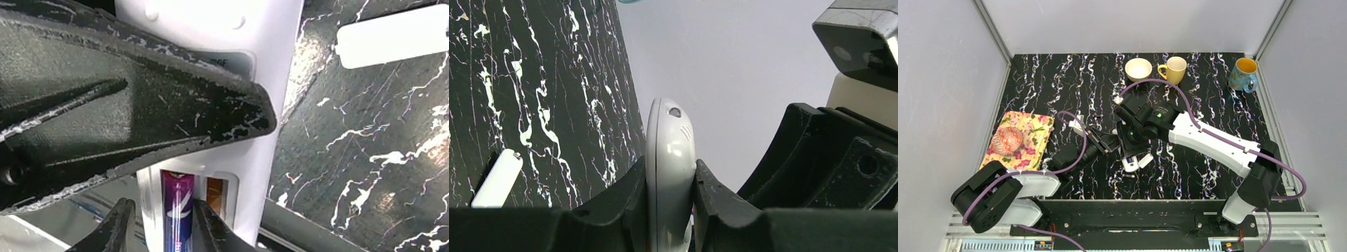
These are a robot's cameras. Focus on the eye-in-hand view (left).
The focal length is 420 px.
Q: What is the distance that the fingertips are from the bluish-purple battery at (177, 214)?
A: 1 centimeter
